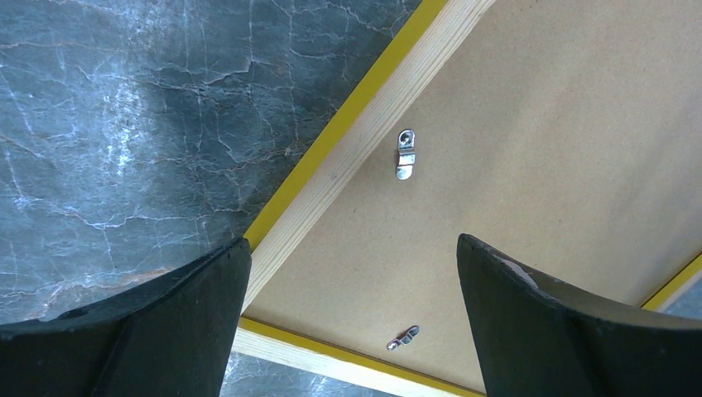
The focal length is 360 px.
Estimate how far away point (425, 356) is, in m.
0.243
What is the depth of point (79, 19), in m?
0.114
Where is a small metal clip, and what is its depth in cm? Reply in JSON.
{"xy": [406, 140], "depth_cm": 16.3}
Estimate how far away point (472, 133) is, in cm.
17.4
